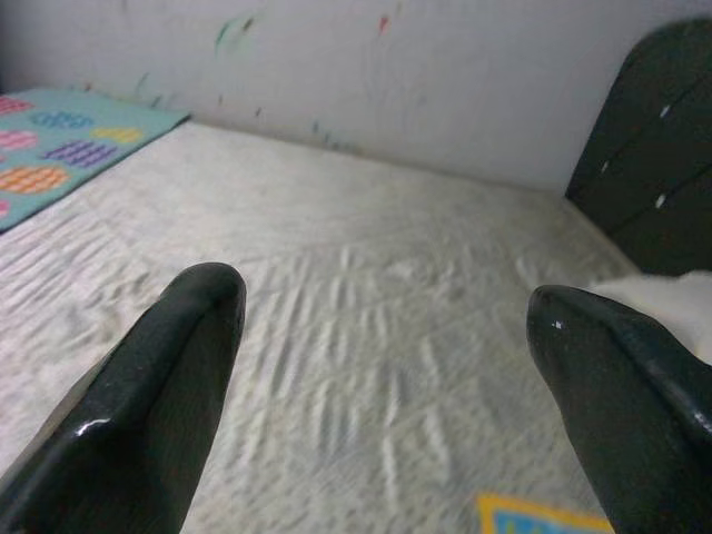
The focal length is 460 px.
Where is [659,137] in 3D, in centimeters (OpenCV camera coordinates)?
(72.0, -30.8, 109.5)

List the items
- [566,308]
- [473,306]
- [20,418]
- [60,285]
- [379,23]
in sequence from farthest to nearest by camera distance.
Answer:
1. [379,23]
2. [473,306]
3. [60,285]
4. [20,418]
5. [566,308]

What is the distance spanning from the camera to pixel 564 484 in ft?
1.695

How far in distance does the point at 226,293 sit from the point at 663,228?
118.2 cm

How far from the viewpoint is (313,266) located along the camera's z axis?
81.1cm

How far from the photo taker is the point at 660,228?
103.8 centimetres

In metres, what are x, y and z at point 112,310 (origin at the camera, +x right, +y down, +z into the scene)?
(-0.338, 0.063, 0.616)

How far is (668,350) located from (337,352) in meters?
0.578

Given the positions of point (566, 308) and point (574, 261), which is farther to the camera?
point (574, 261)

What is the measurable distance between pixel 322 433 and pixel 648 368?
483 millimetres

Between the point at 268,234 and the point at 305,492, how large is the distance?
1.753ft

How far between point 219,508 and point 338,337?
0.286 metres

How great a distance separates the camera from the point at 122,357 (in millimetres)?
64

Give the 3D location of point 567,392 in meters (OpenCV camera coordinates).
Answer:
(0.039, 0.024, 0.085)

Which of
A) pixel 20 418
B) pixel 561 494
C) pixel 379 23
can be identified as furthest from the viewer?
pixel 379 23

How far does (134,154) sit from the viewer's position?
109.4cm

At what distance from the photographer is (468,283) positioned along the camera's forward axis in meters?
0.875

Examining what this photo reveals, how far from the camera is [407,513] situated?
447 mm

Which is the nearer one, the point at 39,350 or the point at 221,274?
the point at 221,274

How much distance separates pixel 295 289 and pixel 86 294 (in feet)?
0.977

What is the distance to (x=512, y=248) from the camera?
105.8cm

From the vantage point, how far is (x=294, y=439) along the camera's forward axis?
1.622 ft
